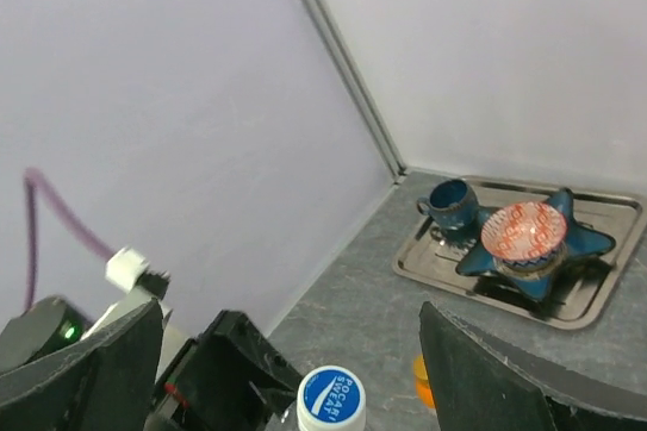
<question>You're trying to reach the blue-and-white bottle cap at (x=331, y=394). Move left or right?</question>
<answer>right</answer>
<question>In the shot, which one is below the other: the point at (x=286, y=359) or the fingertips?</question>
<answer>the point at (x=286, y=359)</answer>
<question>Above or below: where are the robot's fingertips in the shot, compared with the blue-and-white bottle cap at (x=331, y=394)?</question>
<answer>above</answer>
